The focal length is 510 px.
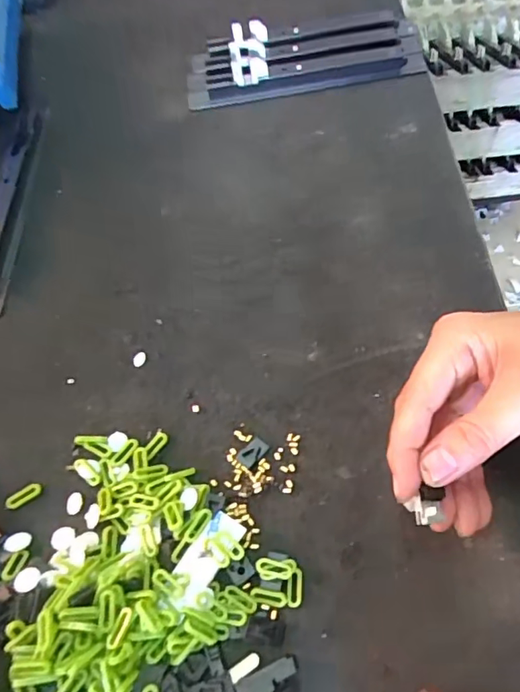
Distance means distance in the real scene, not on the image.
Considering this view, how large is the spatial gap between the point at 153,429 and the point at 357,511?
135 mm

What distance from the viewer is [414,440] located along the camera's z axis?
0.797 feet

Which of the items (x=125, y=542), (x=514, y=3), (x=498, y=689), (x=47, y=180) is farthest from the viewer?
(x=514, y=3)

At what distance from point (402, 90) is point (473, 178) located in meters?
0.711

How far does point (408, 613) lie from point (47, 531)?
0.207 metres

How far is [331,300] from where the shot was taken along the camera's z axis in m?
0.351

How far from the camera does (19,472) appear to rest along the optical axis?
12.84 inches

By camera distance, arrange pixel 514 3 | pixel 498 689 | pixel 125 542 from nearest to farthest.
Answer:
1. pixel 498 689
2. pixel 125 542
3. pixel 514 3

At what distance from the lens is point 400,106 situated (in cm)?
42.8

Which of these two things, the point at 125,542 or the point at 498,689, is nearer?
the point at 498,689

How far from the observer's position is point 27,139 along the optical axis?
0.443m

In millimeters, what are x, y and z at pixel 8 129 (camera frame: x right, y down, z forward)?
(-196, -171, 442)

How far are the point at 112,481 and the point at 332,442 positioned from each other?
0.434 feet

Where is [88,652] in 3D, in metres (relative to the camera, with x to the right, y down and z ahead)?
(-0.082, 0.149, 0.255)

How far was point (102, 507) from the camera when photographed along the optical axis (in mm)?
303

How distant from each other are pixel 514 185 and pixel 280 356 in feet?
3.228

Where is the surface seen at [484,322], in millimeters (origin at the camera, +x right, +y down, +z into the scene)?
(115, -12, 251)

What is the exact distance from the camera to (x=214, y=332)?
355 millimetres

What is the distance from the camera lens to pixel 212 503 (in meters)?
0.292

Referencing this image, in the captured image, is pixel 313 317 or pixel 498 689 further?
pixel 313 317

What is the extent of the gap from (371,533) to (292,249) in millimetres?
204

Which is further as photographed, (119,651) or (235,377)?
(235,377)

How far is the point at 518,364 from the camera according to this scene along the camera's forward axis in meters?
0.232
